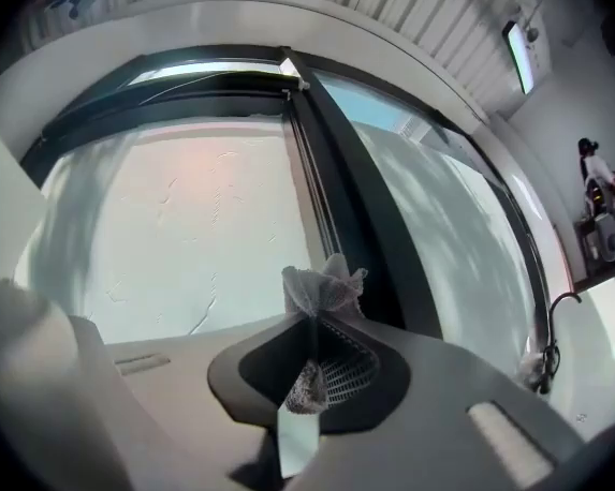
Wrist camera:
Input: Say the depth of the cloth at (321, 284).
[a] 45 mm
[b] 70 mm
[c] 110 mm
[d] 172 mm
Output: [c]
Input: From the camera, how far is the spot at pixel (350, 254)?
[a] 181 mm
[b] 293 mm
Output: [a]
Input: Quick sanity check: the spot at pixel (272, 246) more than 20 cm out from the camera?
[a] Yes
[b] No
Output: [a]
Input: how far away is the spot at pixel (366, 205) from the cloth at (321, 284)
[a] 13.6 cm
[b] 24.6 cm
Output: [a]
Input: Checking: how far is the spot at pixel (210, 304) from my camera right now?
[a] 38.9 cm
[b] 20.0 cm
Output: [b]
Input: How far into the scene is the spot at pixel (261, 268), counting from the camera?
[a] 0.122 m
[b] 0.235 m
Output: [b]
